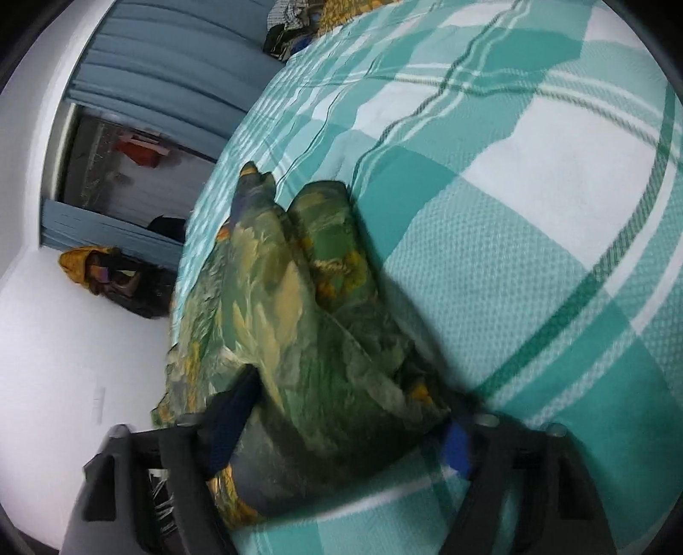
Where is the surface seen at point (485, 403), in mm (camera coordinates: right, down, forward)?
(54, 41, 81)

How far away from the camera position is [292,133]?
367mm

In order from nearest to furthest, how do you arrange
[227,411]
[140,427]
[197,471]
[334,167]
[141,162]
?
[197,471], [227,411], [334,167], [140,427], [141,162]

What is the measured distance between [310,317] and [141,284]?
269.7 cm

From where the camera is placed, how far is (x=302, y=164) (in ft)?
0.924

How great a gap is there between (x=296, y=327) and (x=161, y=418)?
1.544 feet

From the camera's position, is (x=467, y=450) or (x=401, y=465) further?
(x=401, y=465)

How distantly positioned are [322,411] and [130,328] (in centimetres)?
262.9

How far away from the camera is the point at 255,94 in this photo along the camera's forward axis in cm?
164.7

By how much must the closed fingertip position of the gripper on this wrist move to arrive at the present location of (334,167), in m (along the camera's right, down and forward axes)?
(-0.006, -0.151, 0.086)

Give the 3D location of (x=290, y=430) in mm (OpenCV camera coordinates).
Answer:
(-19, 52, 90)

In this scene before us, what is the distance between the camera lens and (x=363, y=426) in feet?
0.263

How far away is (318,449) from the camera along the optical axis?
85 mm

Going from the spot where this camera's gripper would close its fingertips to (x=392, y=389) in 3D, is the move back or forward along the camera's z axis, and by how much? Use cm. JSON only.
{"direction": "back", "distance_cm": 5.0}

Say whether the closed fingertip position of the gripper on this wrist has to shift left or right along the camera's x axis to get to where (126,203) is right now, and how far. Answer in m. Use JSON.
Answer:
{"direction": "left", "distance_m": 2.589}

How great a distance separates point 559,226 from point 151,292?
2.756 metres

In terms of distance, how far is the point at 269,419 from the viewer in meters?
0.096

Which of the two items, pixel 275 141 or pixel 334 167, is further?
pixel 275 141

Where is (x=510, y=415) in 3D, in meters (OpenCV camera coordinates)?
(0.061, 0.043, 0.072)

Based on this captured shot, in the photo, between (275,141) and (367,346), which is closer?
(367,346)

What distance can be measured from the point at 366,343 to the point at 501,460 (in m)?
0.062

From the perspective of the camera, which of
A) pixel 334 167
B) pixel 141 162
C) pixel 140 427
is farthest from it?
pixel 141 162

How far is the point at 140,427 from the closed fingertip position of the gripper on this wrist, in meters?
2.181

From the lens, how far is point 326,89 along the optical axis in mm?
327

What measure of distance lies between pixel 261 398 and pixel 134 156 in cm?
320.3

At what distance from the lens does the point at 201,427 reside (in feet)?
0.217

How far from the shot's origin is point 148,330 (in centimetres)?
200.8
